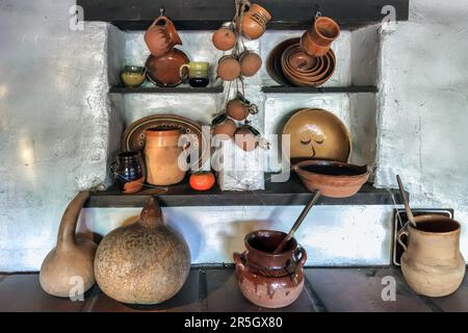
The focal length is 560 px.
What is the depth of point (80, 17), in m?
1.590
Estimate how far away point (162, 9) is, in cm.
157.2
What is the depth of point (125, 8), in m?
1.582
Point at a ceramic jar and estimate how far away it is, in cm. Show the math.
Location: (433, 255)
Opposite edges: (429, 214), (436, 296)
Apparent size = √((436 − 429)² + (296 − 214)²) = 82 px
Real size ≈ 22.5 cm
Distance from the camera = focal length × real size ÷ apparent size = 560 × 22.5 ÷ 82 = 153.7 cm
